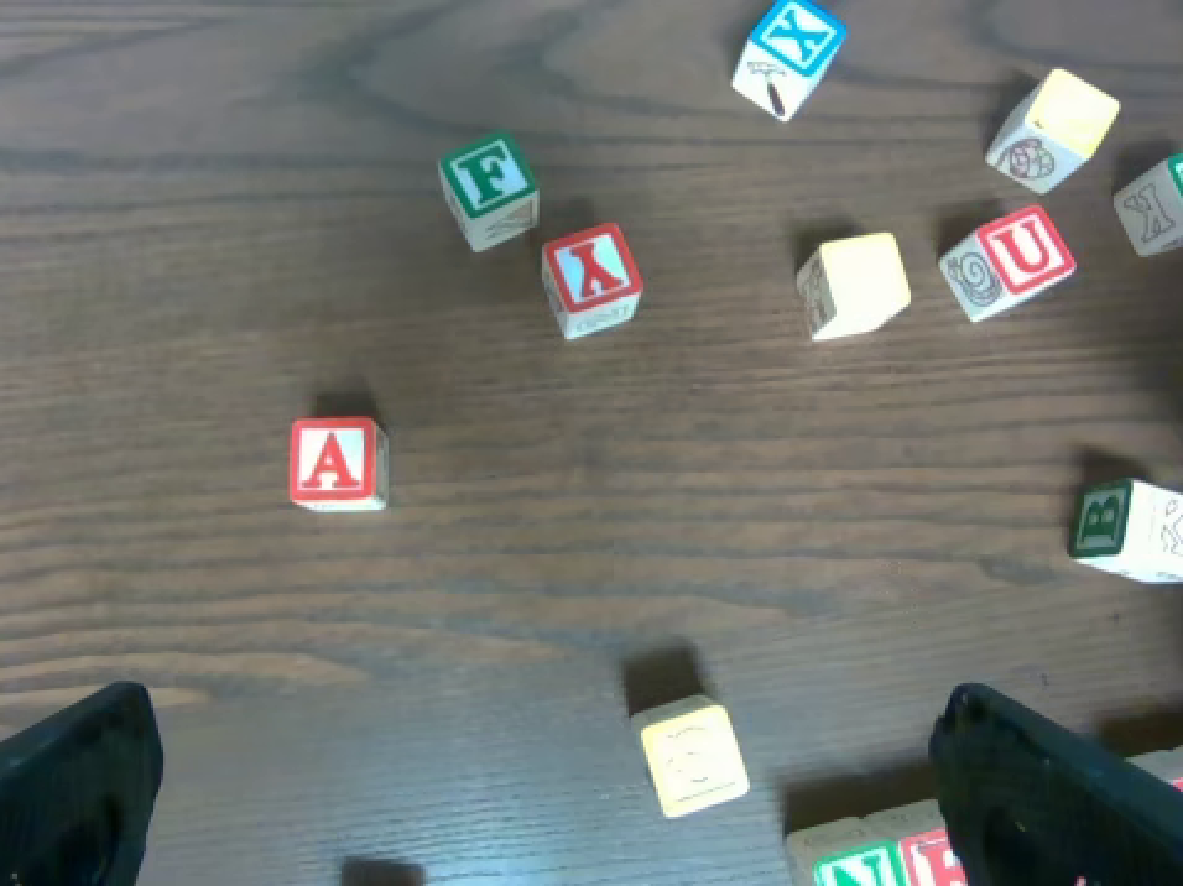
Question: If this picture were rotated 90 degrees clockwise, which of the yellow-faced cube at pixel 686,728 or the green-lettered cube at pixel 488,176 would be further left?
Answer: the yellow-faced cube

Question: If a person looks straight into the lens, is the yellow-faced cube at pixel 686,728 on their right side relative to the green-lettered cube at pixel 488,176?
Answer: no

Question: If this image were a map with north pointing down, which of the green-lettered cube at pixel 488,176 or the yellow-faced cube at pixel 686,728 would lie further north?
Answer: the yellow-faced cube

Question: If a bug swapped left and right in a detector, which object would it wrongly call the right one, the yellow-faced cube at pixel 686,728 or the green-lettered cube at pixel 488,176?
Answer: the green-lettered cube

